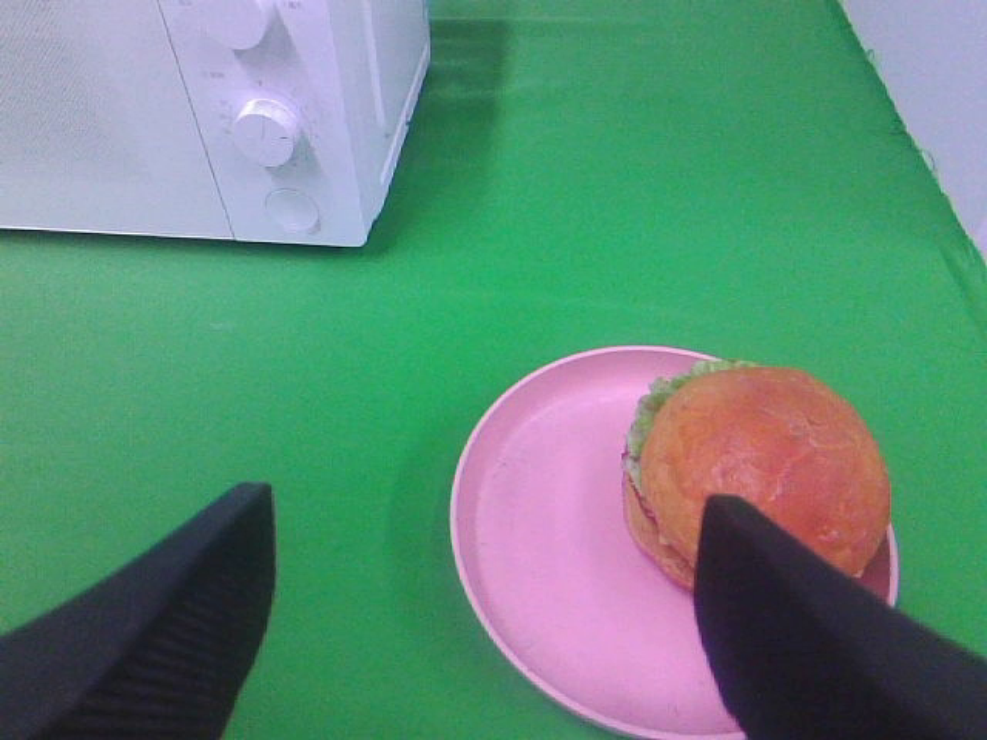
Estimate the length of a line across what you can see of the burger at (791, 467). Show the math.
Actual size: about 10.8 cm
Edge pixels: (624, 480), (884, 461)
Apparent size = sqrt((884 - 624)^2 + (480 - 461)^2) = 261 px
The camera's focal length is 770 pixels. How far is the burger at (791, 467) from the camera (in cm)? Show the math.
Distance from the camera = focal length * actual size / apparent size = 770 * 10.8 / 261 = 31.9 cm
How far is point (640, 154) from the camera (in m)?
0.63
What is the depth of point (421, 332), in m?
0.50
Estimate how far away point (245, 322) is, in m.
0.50
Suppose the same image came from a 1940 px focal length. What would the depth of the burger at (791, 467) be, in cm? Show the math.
Distance from the camera = focal length * actual size / apparent size = 1940 * 10.8 / 261 = 80.3 cm
